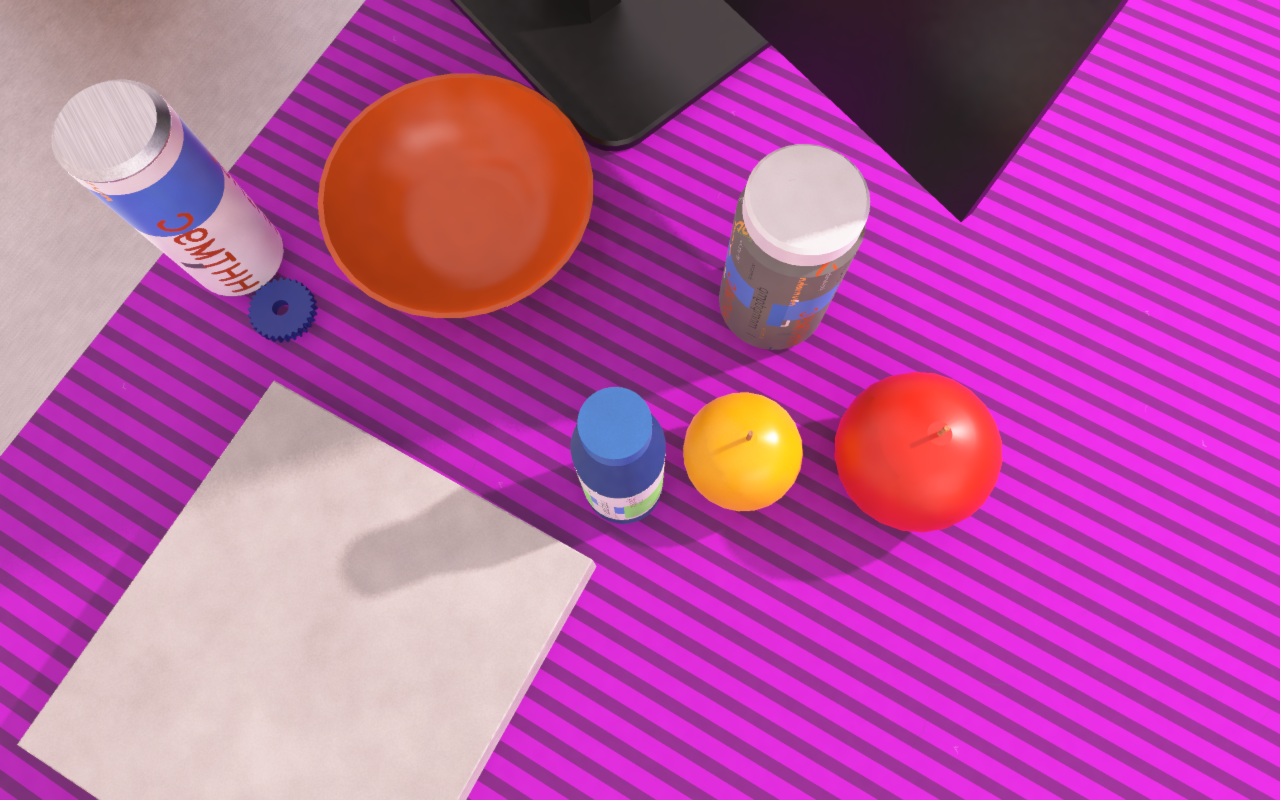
What's the camera's distance to the can near (166, 185)?
Approximately 15.6 inches

Of the box near (313, 630) and the bottle near (619, 455), which is a longer way from the camera?
The box

Please compute the straight-line distance between the bottle near (619, 455) and the surface at (1094, 671).
Approximately 11.2 inches

If you measured straight from the gear near (287, 321) to the box near (313, 630) with a ruler, what would you get?
Approximately 7.0 inches

Tell me the distance between the surface at (947, 384) and the can near (166, 185).
Approximately 14.9 inches

ok so the surface at (654, 56) and the surface at (368, 469), which one is further away from the camera in this shot
The surface at (654, 56)

Depth reading at the gear near (287, 321)?
Approximately 19.3 inches

